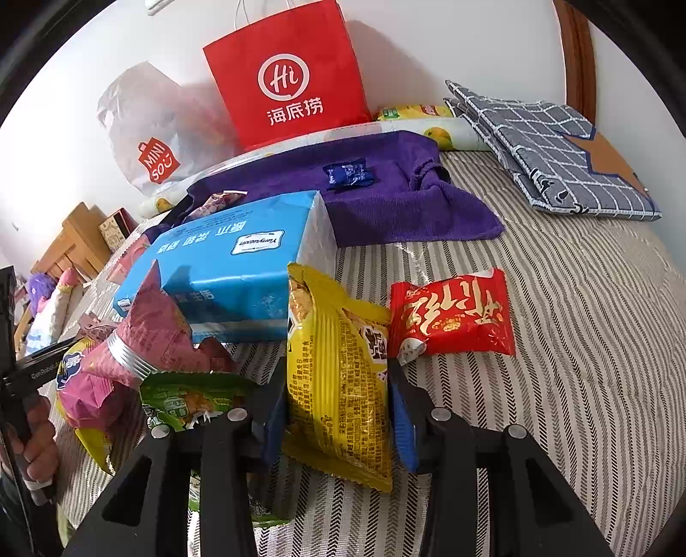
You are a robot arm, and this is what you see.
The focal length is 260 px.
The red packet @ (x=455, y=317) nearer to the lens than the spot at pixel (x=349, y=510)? No.
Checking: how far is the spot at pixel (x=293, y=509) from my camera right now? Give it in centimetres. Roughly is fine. 9 centimetres.
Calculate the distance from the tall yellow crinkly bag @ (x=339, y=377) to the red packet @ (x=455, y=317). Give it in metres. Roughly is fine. 0.07 metres.
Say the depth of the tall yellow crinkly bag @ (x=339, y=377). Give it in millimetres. 88 millimetres.
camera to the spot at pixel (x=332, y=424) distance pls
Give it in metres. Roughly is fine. 0.09 metres.
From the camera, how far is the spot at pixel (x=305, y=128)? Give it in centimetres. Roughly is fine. 37 centimetres.
